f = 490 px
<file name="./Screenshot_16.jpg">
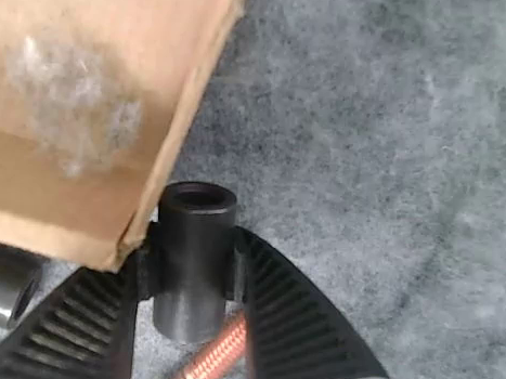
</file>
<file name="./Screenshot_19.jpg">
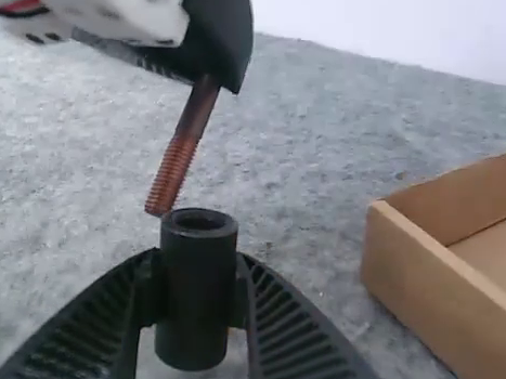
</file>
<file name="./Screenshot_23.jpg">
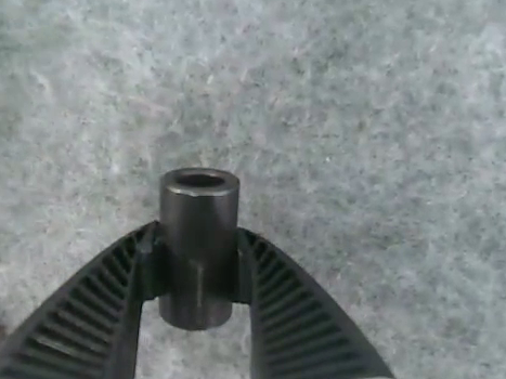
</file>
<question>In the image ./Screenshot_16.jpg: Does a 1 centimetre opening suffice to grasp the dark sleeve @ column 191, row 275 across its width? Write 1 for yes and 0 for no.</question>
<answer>0</answer>
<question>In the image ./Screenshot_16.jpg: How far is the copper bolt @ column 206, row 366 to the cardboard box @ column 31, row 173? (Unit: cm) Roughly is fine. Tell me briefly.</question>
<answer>My estimate is 7 centimetres.</answer>
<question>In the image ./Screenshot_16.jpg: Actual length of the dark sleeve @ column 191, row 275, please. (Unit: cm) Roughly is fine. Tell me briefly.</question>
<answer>4 centimetres, roughly.</answer>
